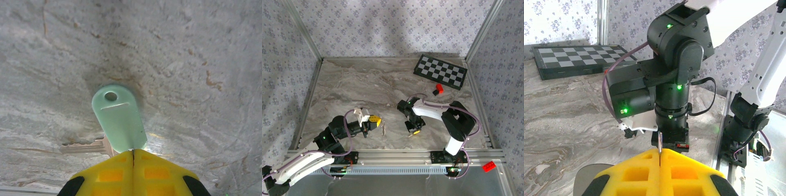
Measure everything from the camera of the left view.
In this wrist-cam shot, is the silver blade located at (84,146) on the left or the right side of the fingers?
Answer:
left
How far away does the silver blade located at (84,146) sit from the point where this was shot?
Answer:
0.107 meters
